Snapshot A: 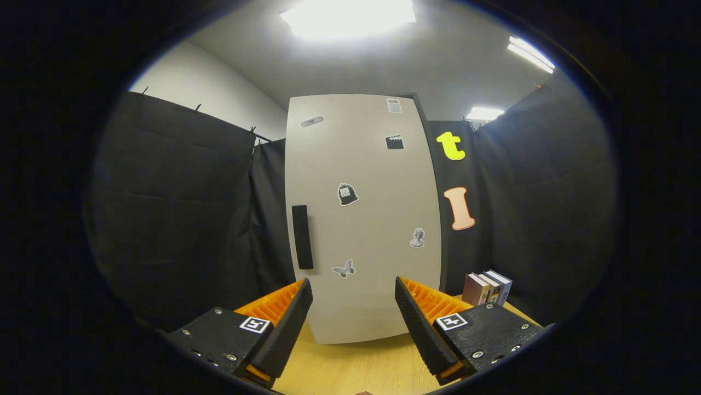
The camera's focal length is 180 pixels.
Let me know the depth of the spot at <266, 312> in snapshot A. 8.2 centimeters.
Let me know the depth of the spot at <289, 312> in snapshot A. 8.7 centimeters.
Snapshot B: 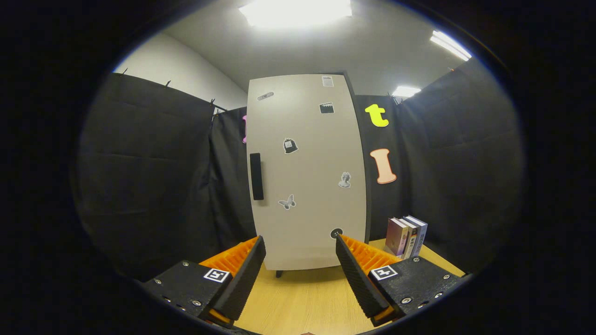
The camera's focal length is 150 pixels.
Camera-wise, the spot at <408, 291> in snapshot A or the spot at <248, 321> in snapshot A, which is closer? The spot at <248, 321> in snapshot A.
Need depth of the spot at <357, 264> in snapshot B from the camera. 8.7 centimeters.
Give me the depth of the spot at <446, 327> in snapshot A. 5.7 centimeters.
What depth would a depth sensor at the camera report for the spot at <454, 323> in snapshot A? 5.8 centimeters.
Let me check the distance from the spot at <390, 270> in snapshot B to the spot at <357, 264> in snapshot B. 3.1 centimeters.
